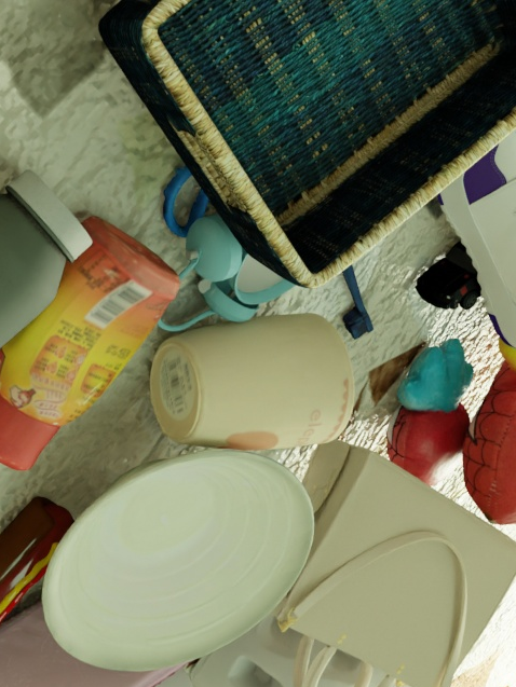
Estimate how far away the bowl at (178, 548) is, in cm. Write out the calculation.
Opposite edges: (50, 560), (307, 560)
Actual size ≈ 16.1 cm
Apparent size = 307 - 50 = 257 px
Focal length ≈ 990 px
Depth = focal length · actual size / apparent size = 990 · 16.1 / 257 = 62.0 cm
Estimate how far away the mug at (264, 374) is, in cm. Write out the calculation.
Opposite edges: (150, 397), (352, 369)
Actual size ≈ 12.7 cm
Apparent size = √((352 - 150)² + (397 - 369)²) = 204 px
Depth = focal length · actual size / apparent size = 990 · 12.7 / 204 = 61.6 cm
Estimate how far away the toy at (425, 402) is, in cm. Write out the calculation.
Opposite edges: (453, 338), (427, 484)
Actual size ≈ 12.3 cm
Apparent size = √((453 - 427)² + (484 - 338)²) = 148 px
Depth = focal length · actual size / apparent size = 990 · 12.3 / 148 = 82.3 cm
